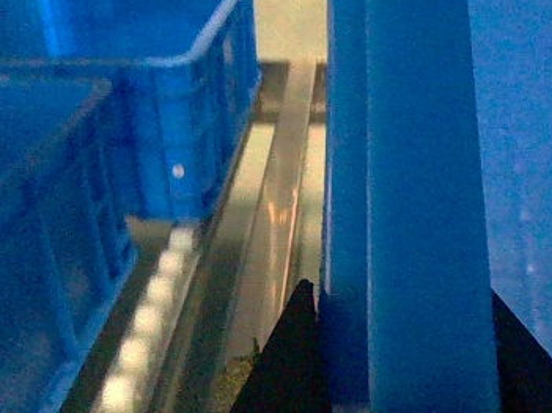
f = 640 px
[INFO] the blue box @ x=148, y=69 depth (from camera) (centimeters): 52.9
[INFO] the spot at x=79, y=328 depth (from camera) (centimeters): 48.1
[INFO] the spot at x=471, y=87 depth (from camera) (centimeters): 8.3
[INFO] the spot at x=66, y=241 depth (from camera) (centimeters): 45.1
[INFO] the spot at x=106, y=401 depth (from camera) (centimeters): 45.8
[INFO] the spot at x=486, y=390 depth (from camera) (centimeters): 6.9
